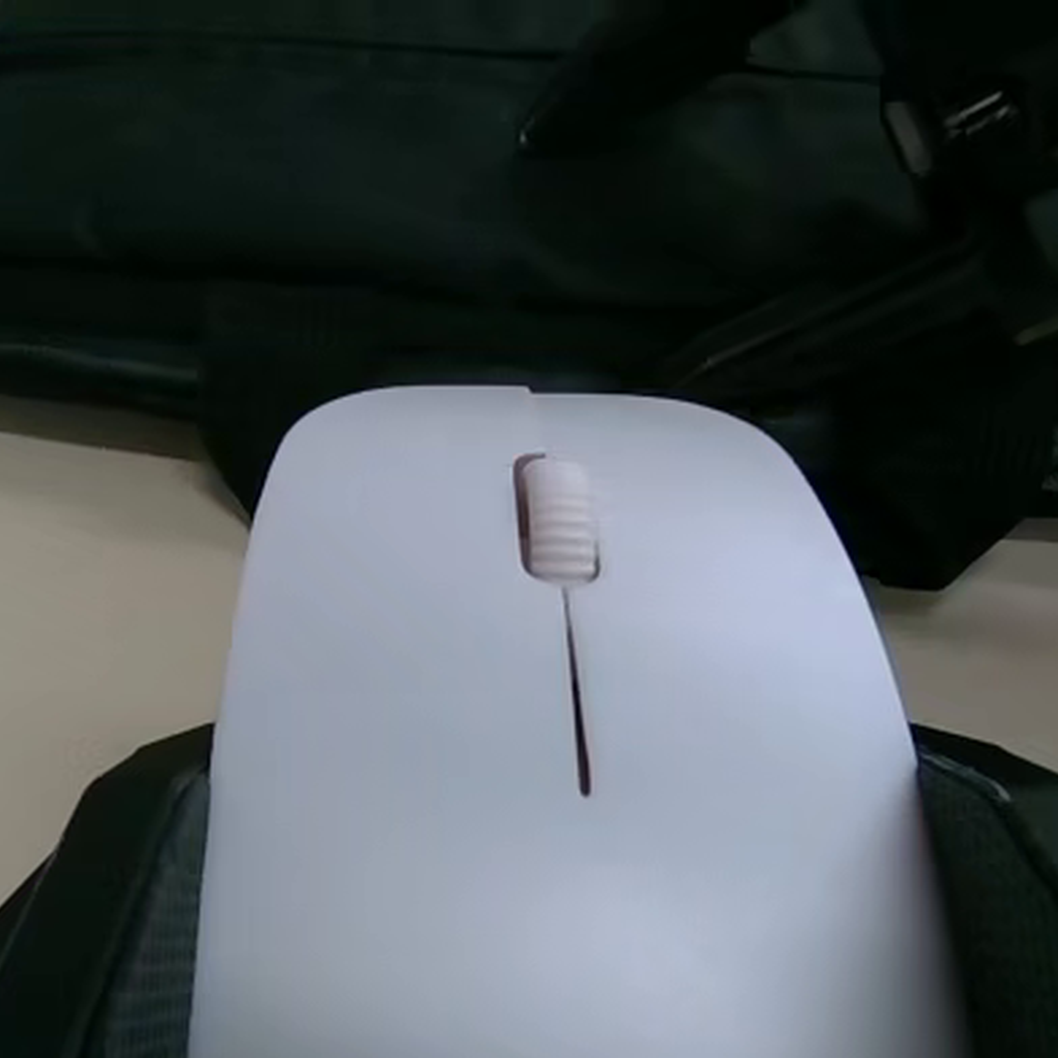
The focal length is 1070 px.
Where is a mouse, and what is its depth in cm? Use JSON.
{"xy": [576, 999], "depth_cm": 6.9}
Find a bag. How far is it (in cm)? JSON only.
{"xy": [222, 214], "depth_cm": 22.8}
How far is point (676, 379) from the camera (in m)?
0.205
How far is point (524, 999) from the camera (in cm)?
6.9
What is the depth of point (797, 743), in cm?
8.2
